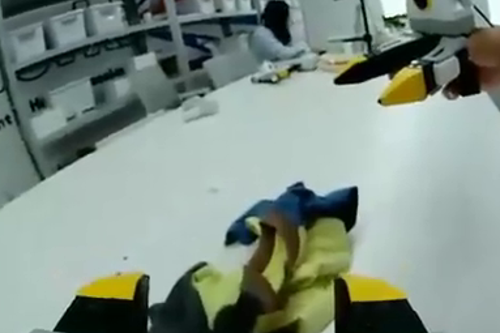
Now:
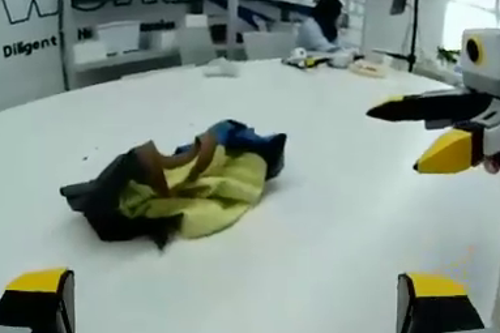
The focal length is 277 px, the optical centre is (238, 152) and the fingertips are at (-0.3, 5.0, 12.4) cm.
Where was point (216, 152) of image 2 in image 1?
[300, 236]
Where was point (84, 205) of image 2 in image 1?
out of view
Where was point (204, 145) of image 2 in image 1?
[281, 231]
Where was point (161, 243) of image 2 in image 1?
out of view
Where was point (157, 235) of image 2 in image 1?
out of view
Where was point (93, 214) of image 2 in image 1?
out of view
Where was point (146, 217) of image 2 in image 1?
out of view
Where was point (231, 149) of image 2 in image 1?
[308, 223]
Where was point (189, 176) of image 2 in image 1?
[286, 274]
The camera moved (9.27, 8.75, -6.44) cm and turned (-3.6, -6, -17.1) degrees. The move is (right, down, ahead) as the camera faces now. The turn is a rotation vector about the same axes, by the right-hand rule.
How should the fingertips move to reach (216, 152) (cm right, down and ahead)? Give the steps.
Same point in image 1: (300, 236)
Lens distortion: small
Without the rotation = (300, 236) rotated by (3.6, 6, 17.1) degrees = (304, 238)
Shift in x = 304 - 216 = 88 px
Pixels from centre = 304 - 238 = 66 px
Depth = (focal length * move right - pixels from centre * move ahead) / shift = (277 * 9.27 - 66 * (-6.44)) / 88 = (2567.79 - (-425.04)) / 88 = 2992.83 / 88 = 34.0 cm
Right of the camera = (x - centre x) * depth / focal length = (216 - 238) * 34.0 / 277 = -2.7 cm
Down from the camera = (y - centre y) * depth / focal length = (152 - 152) * 34.0 / 277 = 0.0 cm
From the fingertips = (right, down, depth) - fingertips = (-2.7, 0.0, 34.0) - (-0.3, 5.0, 12.4) = (-2.4, -5.0, 21.6) cm
Between the fingers? no
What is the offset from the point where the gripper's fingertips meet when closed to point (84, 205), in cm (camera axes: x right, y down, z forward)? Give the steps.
Same point in image 1: out of view, so can't triangulate
Estimated depth ≈ 25.0 cm
Right of the camera ≈ -15.9 cm
Down from the camera ≈ 5.5 cm
From the fingertips = (right, down, depth) - fingertips = (-15.9, 5.5, 25.0) - (-0.3, 5.0, 12.4) = (-15.6, 0.5, 12.6) cm
Between the fingers? no
